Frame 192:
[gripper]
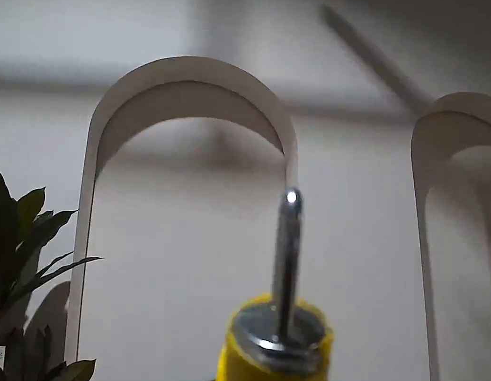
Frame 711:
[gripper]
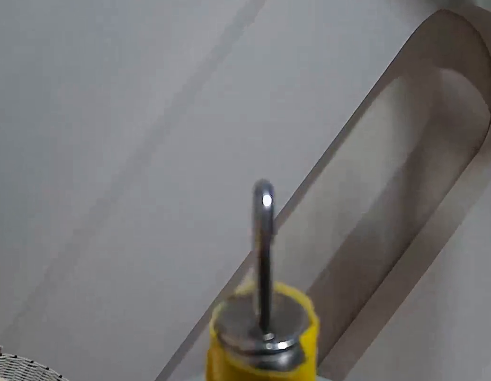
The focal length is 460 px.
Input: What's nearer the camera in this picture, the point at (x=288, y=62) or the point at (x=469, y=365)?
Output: The point at (x=288, y=62).
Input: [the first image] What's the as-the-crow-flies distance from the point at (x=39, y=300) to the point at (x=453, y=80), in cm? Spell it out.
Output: One hundred ninety-seven centimetres.
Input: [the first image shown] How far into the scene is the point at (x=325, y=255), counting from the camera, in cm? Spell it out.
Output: One hundred seventy centimetres.
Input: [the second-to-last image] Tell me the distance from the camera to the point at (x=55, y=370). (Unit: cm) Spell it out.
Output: One hundred thirty-nine centimetres.
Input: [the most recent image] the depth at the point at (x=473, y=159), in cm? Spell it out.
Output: Two hundred fifteen centimetres.
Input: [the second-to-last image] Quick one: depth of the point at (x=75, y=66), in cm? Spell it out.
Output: One hundred eighty-one centimetres.
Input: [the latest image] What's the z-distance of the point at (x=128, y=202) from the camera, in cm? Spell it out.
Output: One hundred forty-seven centimetres.
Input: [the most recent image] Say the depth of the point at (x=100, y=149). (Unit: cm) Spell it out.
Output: One hundred fifty-eight centimetres.
